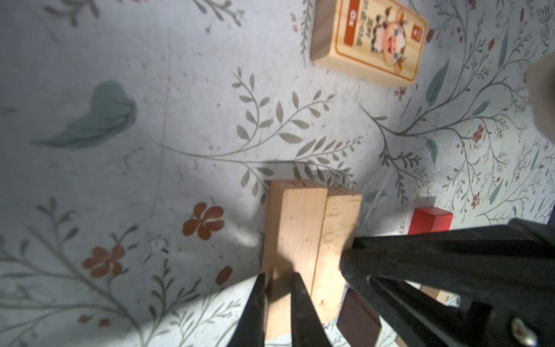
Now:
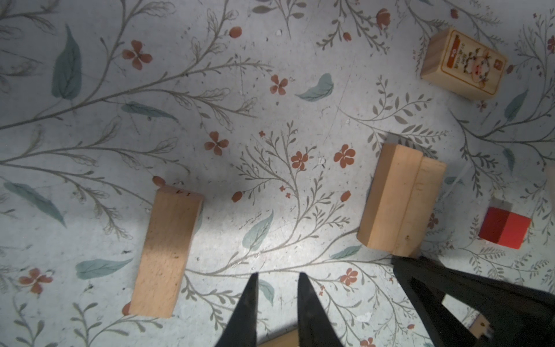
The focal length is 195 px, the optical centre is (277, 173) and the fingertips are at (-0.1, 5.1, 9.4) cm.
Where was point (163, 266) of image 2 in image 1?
out of view
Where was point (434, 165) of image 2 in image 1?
[346, 202]
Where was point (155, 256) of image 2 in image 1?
out of view
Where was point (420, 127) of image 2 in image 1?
[323, 140]
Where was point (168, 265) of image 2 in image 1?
out of view
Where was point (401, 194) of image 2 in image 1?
[305, 253]
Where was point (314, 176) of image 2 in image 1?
[151, 273]
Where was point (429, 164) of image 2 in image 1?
[339, 205]
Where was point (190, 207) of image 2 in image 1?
out of view
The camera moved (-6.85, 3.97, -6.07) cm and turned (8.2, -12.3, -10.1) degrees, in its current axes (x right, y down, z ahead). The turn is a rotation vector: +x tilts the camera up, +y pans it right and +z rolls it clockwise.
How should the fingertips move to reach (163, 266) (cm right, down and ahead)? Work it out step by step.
In image 1: out of view, so can't triangulate
Estimated depth ≈ 12.0 cm
Right of the camera ≈ -7.0 cm
Down from the camera ≈ 5.4 cm
Offset = (right, down, depth) − fingertips = (-7.0, 5.4, 12.0) − (-0.1, 5.1, 9.4) = (-6.9, 0.3, 2.6) cm
Between the fingers? no
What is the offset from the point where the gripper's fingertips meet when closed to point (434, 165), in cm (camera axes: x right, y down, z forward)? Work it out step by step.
In image 1: (346, 202)
Lens distortion: small
Corrected for the turn = (346, 202) rotated by (-8.2, 12.3, 10.1) degrees = (392, 254)
Shift in y = 254 − 165 = 89 px
Pixels from centre = 254 − 173 = 81 px
Depth = (focal length × move down − pixels from centre × move ahead) / shift = (195 × 3.97 − 81 × (-6.07)) / 89 = (774.15 − (-491.67)) / 89 = 1265.82 / 89 = 14.2 cm
Right of the camera = (x − centre x) × depth / focal length = (434 − 277) × 14.2 / 195 = 11.4 cm
Down from the camera = (y − centre y) × depth / focal length = (165 − 173) × 14.2 / 195 = -0.6 cm
Offset = (right, down, depth) − fingertips = (11.4, -0.6, 14.2) − (-0.1, 5.1, 9.4) = (11.5, -5.7, 4.8) cm
Between the fingers? no
